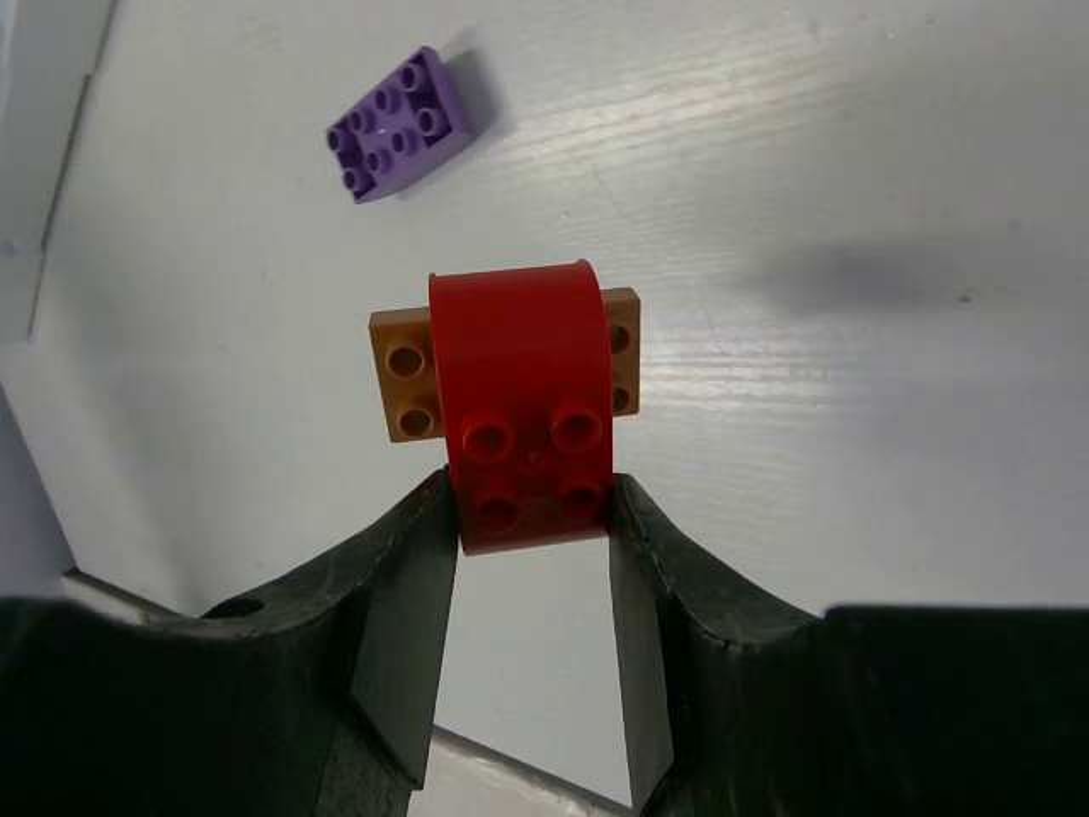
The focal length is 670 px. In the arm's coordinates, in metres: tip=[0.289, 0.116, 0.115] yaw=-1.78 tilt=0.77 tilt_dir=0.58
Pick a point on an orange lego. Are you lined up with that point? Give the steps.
Orange lego: pixel (404, 370)
Where the gripper would land, going straight down: (534, 487)
Offset right in the picture ~ -0.025 m
Offset up in the picture ~ 0.026 m
Picture right, in the arm's axes = (cos(yaw), sin(yaw)) = (cos(-1.78), sin(-1.78)) = (-0.208, -0.978)
Picture up, in the arm's axes = (-sin(yaw), cos(yaw)) = (0.978, -0.208)
Move = offset right * picture right + offset up * picture up = -0.025 * (-0.208, -0.978) + 0.026 * (0.978, -0.208) = (0.031, 0.019) m
Target = tip + move = (0.289, 0.116) + (0.031, 0.019) = (0.320, 0.135) m
Distance to move = sqrt(0.031**2 + 0.019**2) = 0.036 m
Lined up (within 0.02 m)? 0.036 >= 0.02, so no
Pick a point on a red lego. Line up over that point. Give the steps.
Red lego: pixel (521, 402)
Where the gripper would land, going straight down: (534, 487)
Offset right in the picture ~ 0.006 m
Offset up in the picture ~ 0.025 m
Picture right, in the arm's axes = (cos(yaw), sin(yaw)) = (cos(-1.78), sin(-1.78)) = (-0.208, -0.978)
Picture up, in the arm's axes = (-sin(yaw), cos(yaw)) = (0.978, -0.208)
Move = offset right * picture right + offset up * picture up = 0.006 * (-0.208, -0.978) + 0.025 * (0.978, -0.208) = (0.023, -0.011) m
Target = tip + move = (0.289, 0.116) + (0.023, -0.011) = (0.312, 0.105) m
Distance to move = sqrt(0.023**2 + (-0.011)**2) = 0.025 m
Lined up before the move (within 0.02 m)? 0.025 >= 0.02, so no
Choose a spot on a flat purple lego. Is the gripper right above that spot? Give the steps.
Flat purple lego: pixel (400, 123)
Where the gripper would land, going straight down: (534, 487)
Offset right in the picture ~ -0.118 m
Offset up in the picture ~ 0.080 m
Picture right, in the arm's axes = (cos(yaw), sin(yaw)) = (cos(-1.78), sin(-1.78)) = (-0.208, -0.978)
Picture up, in the arm's axes = (-sin(yaw), cos(yaw)) = (0.978, -0.208)
Move = offset right * picture right + offset up * picture up = -0.118 * (-0.208, -0.978) + 0.080 * (0.978, -0.208) = (0.103, 0.099) m
Target = tip + move = (0.289, 0.116) + (0.103, 0.099) = (0.392, 0.215) m
Distance to move = sqrt(0.103**2 + 0.099**2) = 0.143 m
Lined up (within 0.02 m)? 0.143 >= 0.02, so no
